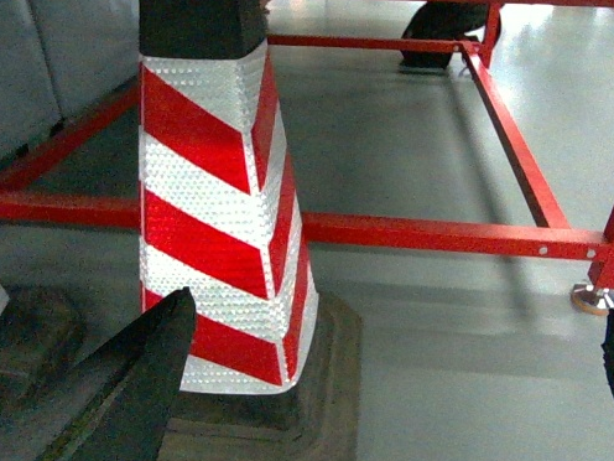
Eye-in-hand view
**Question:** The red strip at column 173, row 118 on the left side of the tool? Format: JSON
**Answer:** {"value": true}

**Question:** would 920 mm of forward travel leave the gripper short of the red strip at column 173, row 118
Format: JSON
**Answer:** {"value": false}

